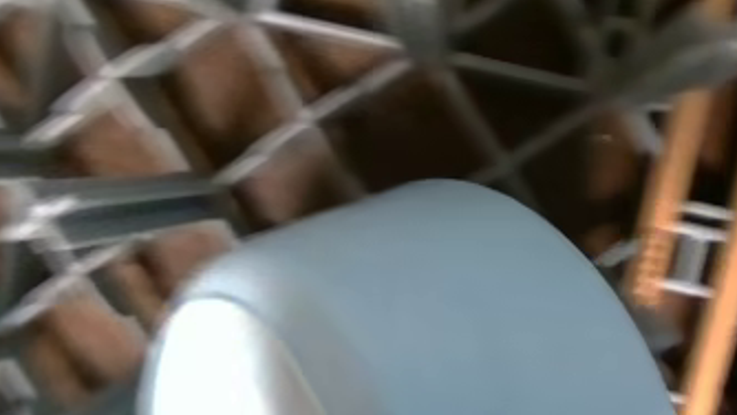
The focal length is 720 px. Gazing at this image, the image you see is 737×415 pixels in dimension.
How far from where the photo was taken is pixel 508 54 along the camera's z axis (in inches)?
7.67

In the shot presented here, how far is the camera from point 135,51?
20.5cm

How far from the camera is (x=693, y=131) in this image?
0.180m

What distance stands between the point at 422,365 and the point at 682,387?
0.123 m

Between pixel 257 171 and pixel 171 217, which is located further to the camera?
pixel 257 171

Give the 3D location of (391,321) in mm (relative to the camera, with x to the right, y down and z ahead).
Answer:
(4, 17, 104)

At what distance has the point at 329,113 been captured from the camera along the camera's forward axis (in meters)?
0.204

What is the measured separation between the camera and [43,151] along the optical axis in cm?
21.5

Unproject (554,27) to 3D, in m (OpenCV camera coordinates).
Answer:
(0.051, -0.049, 0.192)

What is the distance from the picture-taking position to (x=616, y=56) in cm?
18.7

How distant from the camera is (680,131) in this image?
0.180 m

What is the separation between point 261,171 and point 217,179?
0.013 m

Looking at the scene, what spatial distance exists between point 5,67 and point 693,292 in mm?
205

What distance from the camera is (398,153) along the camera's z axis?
205mm

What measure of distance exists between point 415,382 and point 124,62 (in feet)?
0.461

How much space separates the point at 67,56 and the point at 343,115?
7.9cm

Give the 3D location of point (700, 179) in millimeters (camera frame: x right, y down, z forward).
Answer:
(94, -8, 194)

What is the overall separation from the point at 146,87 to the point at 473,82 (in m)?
0.092

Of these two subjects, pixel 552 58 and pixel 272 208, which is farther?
pixel 272 208

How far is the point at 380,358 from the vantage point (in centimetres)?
9.9
